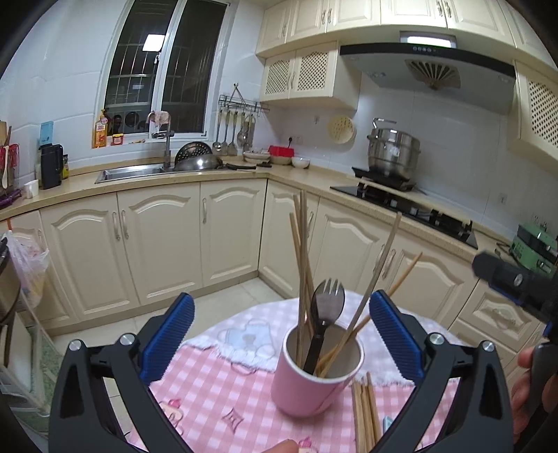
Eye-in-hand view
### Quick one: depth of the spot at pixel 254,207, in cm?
Estimated at 129.0 centimetres.

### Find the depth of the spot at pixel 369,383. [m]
0.229 metres.

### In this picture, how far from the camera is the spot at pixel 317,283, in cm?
Looks like 113.0 centimetres.

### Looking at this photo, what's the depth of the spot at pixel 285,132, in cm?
The spot at pixel 285,132 sits about 182.7 centimetres away.

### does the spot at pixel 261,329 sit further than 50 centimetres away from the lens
no

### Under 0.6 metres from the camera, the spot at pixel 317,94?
no

